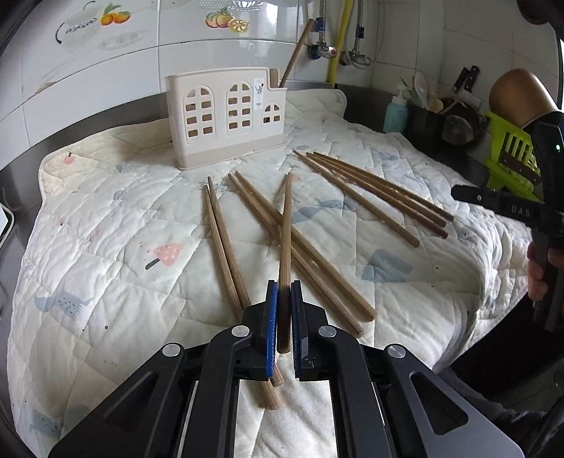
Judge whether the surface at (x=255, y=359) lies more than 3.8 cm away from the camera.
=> Yes.
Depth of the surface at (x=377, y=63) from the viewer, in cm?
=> 56.0 cm.
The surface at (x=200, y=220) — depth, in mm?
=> 213 mm.
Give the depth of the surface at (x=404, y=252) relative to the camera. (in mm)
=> 189 mm.
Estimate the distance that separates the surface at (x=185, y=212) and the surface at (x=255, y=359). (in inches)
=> 7.6 in.
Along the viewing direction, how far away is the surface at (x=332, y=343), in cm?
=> 6.5 cm.
